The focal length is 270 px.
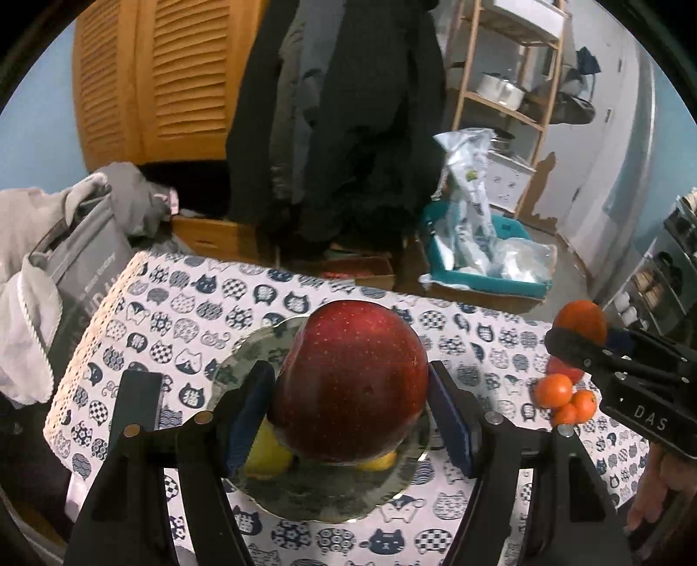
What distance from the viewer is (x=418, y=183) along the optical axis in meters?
0.546

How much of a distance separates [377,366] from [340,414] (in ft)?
0.065

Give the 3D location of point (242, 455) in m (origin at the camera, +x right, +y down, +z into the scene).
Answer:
(-0.033, 0.051, 0.069)

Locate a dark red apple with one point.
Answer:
(349,383)

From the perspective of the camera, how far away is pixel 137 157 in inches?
21.74

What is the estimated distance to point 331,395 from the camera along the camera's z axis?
0.080 m

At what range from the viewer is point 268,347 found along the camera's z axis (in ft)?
1.140

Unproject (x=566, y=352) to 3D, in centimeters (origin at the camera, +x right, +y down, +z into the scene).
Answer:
(13.2, 3.5, 11.7)

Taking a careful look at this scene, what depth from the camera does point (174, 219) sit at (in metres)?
0.728

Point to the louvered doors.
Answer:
(174,79)

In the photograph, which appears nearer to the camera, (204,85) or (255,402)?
(255,402)

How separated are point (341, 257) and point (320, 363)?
0.770m

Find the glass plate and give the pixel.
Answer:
[244,362]

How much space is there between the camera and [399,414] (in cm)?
8.7

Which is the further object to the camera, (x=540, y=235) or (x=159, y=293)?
(x=540, y=235)

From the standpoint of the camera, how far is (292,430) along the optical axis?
8.4 centimetres

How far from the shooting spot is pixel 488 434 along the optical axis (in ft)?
0.210

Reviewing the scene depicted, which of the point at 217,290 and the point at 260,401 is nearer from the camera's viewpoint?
the point at 260,401

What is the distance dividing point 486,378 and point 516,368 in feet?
0.259

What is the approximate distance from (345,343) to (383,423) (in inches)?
1.23

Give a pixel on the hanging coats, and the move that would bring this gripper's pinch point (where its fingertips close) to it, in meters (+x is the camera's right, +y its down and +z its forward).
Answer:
[340,122], offset (-0.010, -0.334, 0.268)
